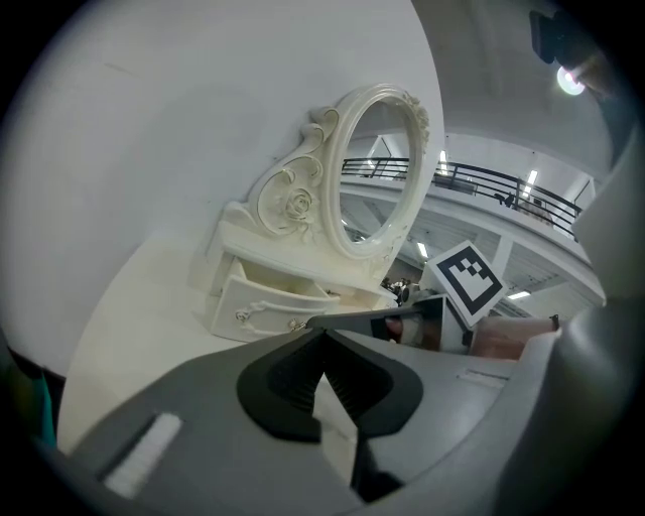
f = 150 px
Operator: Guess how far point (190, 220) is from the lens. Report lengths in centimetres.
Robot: about 23.4cm
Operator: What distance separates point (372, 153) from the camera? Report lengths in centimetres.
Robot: about 374.8cm
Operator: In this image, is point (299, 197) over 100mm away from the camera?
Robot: yes
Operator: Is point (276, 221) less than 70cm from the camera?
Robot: yes
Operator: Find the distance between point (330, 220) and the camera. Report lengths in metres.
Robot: about 0.383m
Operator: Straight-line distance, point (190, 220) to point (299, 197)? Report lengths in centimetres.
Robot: about 22.1cm
